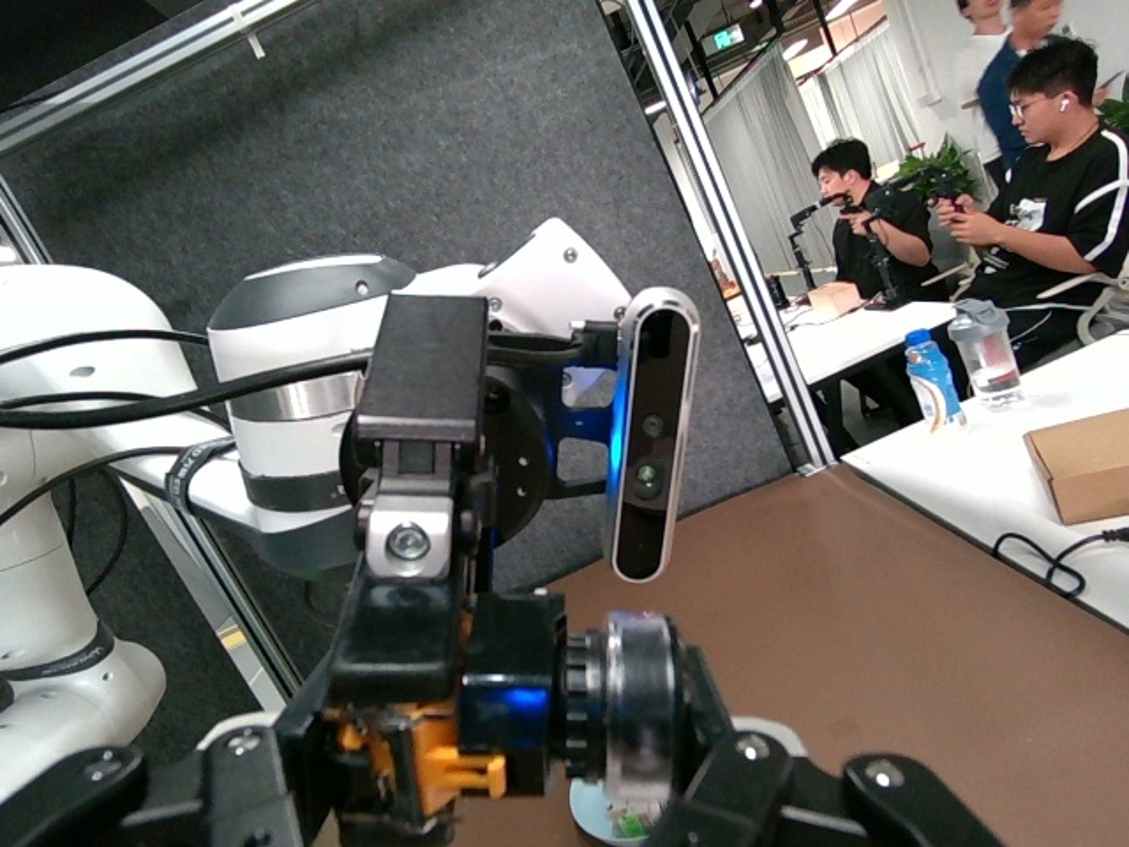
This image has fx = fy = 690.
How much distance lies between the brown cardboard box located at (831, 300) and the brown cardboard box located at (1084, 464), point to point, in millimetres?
1878 millimeters.
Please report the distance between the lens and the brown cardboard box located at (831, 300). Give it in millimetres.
2618 millimeters.
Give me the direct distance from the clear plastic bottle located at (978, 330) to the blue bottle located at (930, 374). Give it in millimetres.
116 millimeters.
